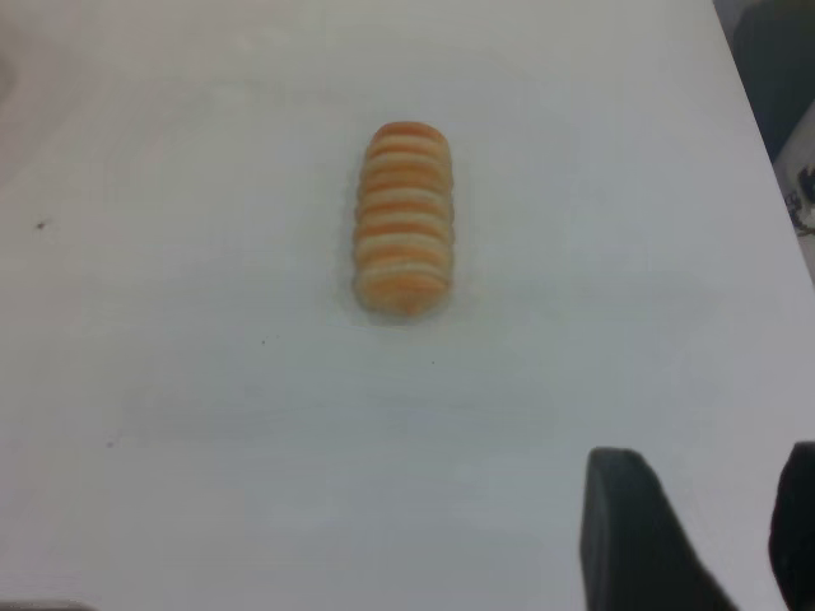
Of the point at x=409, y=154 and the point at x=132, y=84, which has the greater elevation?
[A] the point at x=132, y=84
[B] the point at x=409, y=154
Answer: B
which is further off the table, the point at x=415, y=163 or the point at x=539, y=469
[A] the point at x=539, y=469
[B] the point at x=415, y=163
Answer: B
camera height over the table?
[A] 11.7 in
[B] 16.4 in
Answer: B
